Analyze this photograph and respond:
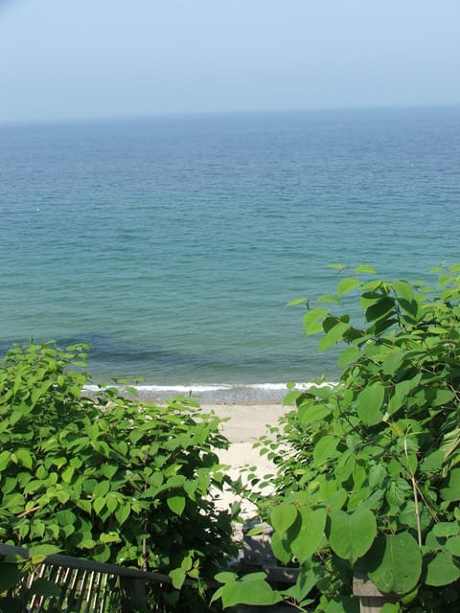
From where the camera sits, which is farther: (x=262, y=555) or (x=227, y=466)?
(x=262, y=555)

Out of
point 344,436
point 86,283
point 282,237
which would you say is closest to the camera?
point 344,436

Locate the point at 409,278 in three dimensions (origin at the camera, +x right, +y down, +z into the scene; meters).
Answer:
(8.14, -1.28, 32.94)

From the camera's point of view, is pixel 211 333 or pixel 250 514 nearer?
pixel 250 514

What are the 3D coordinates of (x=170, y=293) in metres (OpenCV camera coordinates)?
(-2.61, -0.56, 31.72)

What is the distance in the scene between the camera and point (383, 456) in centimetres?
275

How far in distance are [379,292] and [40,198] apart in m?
62.1

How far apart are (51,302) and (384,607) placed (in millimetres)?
29283

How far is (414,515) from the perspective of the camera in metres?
2.46

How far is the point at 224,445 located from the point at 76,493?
42.0 inches

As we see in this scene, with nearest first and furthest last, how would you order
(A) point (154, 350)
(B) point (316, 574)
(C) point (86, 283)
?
(B) point (316, 574) < (A) point (154, 350) < (C) point (86, 283)

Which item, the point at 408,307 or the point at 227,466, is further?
the point at 227,466

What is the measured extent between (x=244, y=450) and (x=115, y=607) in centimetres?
1049

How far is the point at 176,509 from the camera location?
13.2 feet

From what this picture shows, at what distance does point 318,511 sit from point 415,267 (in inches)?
1340

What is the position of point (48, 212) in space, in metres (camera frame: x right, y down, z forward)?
(-13.94, -7.25, 55.81)

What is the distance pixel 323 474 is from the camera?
3.18 m

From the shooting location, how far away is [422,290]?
183 inches

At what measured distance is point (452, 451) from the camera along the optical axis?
264 cm

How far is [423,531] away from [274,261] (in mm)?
34986

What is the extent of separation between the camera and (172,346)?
931 inches

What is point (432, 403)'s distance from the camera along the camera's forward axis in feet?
9.60

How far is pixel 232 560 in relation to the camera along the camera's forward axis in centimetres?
614
